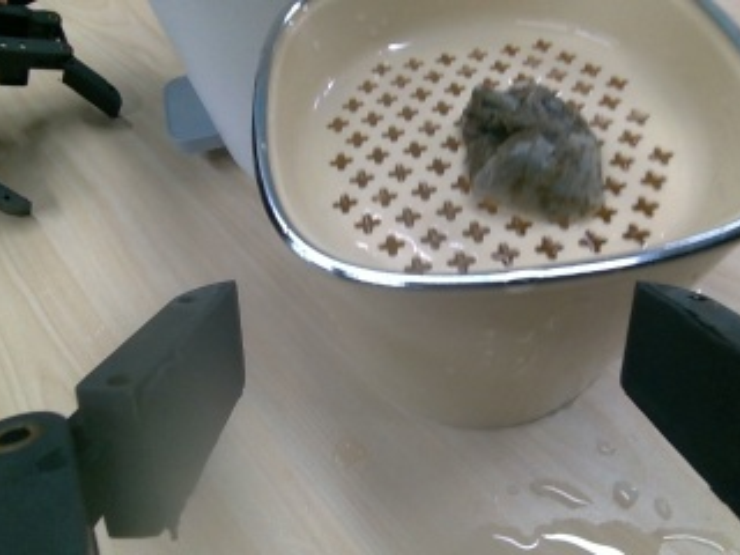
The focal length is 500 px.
Set the gripper width for the wet teabag: how wide is it?
Options: 4 cm | 1 cm | 2 cm
-> 4 cm
distance from camera to the wet teabag?
Options: 28 cm | 55 cm | 107 cm | 15 cm
-> 15 cm
